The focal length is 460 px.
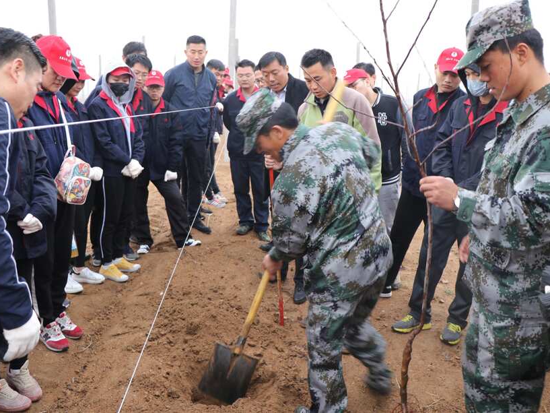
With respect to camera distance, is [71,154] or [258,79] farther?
[258,79]

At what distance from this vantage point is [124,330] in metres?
3.95

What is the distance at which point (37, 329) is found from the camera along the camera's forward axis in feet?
6.49

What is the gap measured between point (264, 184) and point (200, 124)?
1598 millimetres

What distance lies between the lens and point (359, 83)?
192 inches

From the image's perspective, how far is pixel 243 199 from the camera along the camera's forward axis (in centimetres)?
625

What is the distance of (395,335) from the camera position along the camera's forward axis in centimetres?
406

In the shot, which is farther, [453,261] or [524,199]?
[453,261]

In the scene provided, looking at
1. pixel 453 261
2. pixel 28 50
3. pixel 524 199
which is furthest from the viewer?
pixel 453 261

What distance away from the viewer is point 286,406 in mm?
3046

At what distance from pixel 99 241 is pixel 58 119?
1623 mm

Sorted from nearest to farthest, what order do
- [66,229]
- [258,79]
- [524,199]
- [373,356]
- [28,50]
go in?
[524,199], [28,50], [373,356], [66,229], [258,79]

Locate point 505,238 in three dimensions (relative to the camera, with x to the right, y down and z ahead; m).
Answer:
(0.93, 0.13, 1.85)

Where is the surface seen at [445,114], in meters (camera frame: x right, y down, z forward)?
(1.51, -0.81, 4.06)

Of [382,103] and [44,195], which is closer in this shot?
[44,195]

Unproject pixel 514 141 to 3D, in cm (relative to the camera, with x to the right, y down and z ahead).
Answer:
(101, -27, 193)

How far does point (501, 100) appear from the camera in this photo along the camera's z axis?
193 centimetres

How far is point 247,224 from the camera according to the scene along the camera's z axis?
6.38 meters

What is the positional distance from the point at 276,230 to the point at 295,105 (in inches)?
103

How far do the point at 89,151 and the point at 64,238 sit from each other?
1013 mm

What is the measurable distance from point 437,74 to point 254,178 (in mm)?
2754

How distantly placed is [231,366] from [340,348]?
0.85m

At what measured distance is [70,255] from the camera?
149 inches
